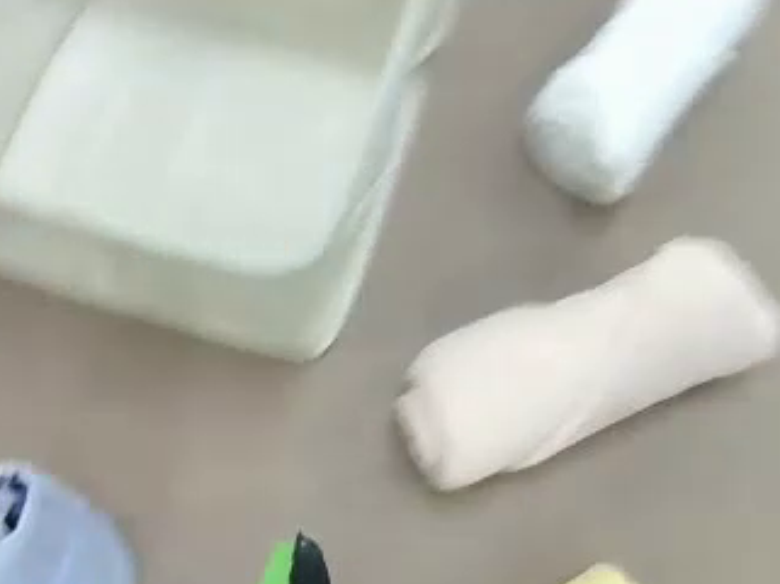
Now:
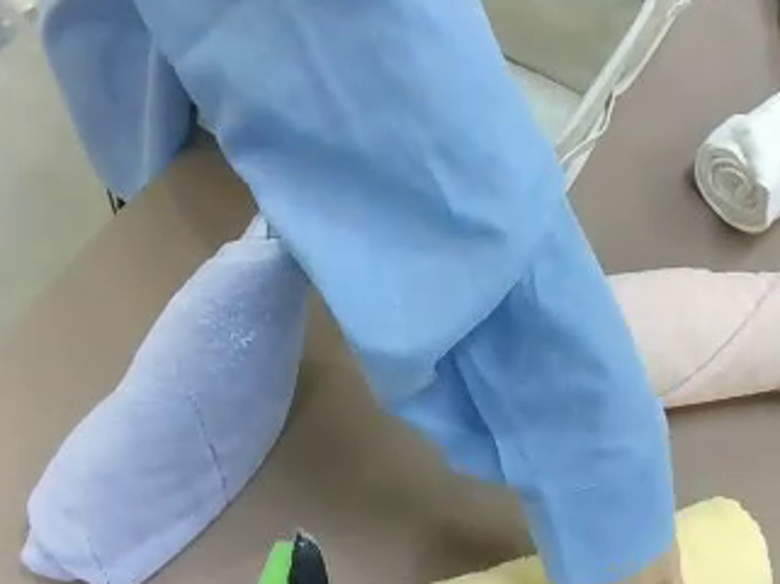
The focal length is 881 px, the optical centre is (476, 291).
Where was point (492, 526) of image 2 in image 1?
out of view
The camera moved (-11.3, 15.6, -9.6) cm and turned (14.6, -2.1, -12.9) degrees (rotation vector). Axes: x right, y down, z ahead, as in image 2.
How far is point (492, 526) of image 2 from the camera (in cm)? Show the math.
Match in image 1: out of view, so can't triangulate
Depth: about 53.3 cm
